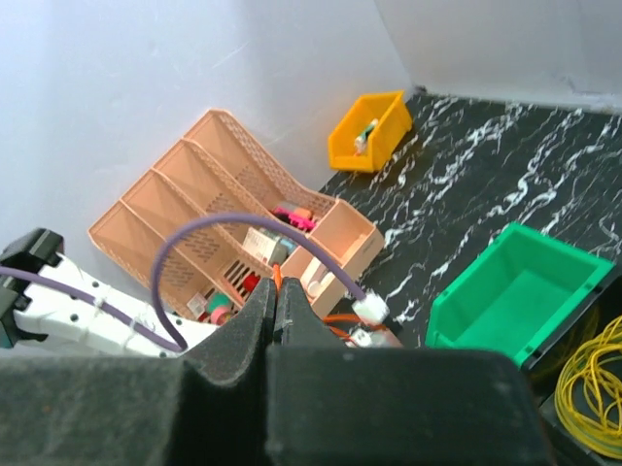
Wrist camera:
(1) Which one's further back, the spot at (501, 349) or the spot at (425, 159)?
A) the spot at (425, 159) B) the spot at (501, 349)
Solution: A)
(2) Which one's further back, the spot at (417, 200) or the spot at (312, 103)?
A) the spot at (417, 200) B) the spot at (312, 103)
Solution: B)
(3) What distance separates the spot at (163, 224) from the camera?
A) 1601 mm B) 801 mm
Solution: B)
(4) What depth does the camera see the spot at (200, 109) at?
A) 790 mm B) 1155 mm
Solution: A)
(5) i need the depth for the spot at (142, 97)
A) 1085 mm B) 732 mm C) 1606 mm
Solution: B)
